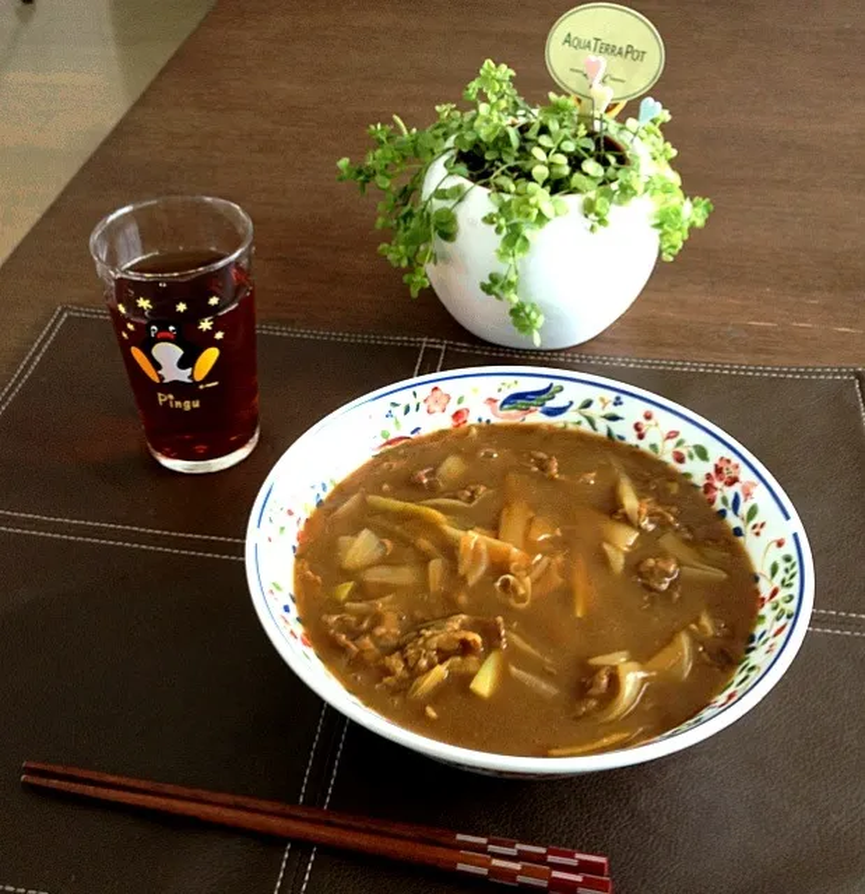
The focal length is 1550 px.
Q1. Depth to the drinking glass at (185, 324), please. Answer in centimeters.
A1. I'd estimate 64.3 centimeters.

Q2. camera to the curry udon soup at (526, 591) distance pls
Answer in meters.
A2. Depth: 0.585 meters.

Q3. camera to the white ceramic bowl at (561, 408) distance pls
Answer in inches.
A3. 25.7 inches or so.

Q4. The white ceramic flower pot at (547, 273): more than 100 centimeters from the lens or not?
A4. No

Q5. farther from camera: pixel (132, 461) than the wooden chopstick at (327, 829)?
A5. Yes

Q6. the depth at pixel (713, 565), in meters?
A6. 0.595 meters from the camera.

